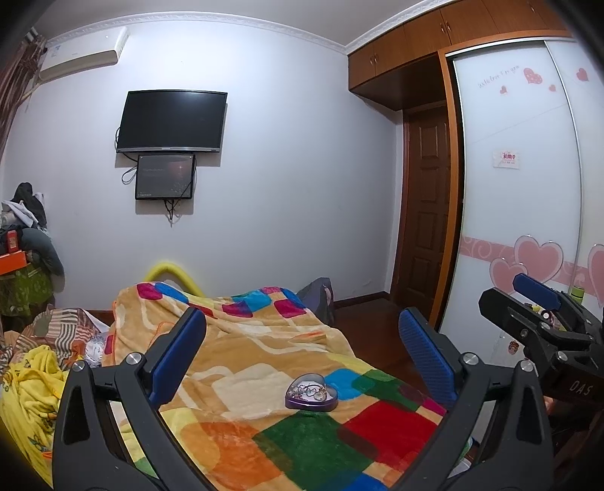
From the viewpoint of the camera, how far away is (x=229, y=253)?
158.4cm

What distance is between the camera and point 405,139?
2026 mm

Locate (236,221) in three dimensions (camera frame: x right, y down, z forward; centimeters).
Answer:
(-45.7, -14.8, 156.8)

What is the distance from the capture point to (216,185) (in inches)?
57.57

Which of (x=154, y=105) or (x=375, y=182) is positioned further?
(x=375, y=182)

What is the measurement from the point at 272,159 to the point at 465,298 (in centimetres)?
154.8

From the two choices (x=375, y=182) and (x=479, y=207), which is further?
(x=375, y=182)

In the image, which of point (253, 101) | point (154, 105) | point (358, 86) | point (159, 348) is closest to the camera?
point (159, 348)

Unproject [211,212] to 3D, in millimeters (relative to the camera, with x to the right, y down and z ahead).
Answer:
(-612, -210, 1478)

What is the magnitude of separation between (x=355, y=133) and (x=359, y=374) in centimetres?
193.6

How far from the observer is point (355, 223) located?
2.039 metres

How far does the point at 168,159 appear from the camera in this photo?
1.218 meters

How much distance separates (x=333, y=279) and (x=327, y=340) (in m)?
1.319

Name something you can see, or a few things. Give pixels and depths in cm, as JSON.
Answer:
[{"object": "purple heart-shaped jewelry box", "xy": [312, 397], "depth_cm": 38.5}, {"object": "TV", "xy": [172, 122], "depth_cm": 117.0}]

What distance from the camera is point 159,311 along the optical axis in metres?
0.663

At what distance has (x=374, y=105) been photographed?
193.3cm

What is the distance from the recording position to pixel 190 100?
1188 mm

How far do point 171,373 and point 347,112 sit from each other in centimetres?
216.8
